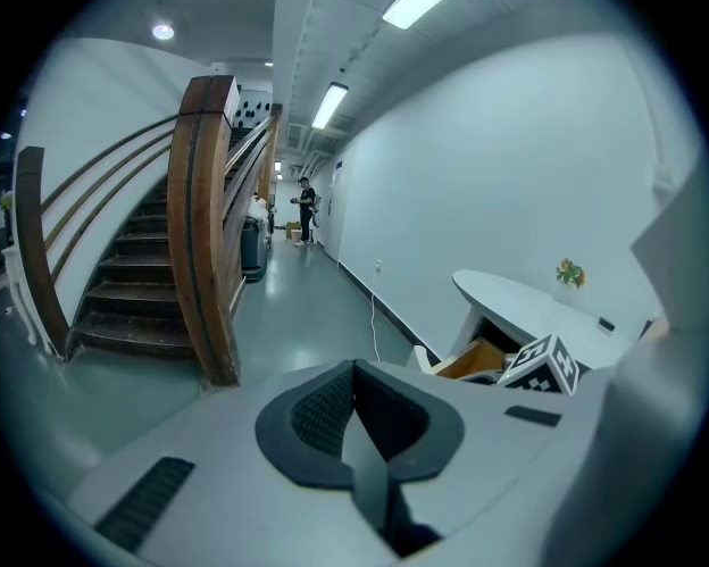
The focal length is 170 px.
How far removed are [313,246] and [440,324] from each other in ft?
11.991

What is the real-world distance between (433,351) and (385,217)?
1274 mm

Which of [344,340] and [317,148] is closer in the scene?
[344,340]

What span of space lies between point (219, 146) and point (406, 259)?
52.95 inches

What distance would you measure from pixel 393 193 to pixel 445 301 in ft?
3.580

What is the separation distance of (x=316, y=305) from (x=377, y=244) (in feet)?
2.892

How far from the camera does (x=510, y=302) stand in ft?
0.984

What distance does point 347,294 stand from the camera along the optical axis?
6.381 ft

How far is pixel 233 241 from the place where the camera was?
3.913ft

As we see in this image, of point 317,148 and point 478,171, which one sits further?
point 317,148

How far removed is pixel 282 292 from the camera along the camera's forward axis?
1.739 metres

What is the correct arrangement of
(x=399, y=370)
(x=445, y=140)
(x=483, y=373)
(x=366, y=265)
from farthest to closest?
(x=366, y=265) > (x=445, y=140) > (x=483, y=373) > (x=399, y=370)

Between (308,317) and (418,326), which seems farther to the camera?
(308,317)

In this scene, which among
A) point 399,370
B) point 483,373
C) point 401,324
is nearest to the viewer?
point 399,370

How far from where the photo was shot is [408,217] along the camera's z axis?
1.325m

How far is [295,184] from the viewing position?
404.7cm

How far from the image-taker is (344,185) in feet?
8.601

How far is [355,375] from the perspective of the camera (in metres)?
0.099

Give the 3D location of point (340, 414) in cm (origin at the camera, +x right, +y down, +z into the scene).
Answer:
(-0.8, 7.6, 8.6)

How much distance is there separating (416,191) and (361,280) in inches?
47.06

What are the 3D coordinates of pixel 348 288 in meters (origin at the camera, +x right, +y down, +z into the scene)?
(-0.079, 0.057, 2.138)

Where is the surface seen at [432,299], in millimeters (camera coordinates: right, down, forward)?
(540, 111, 1127)

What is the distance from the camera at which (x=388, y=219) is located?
1.591m
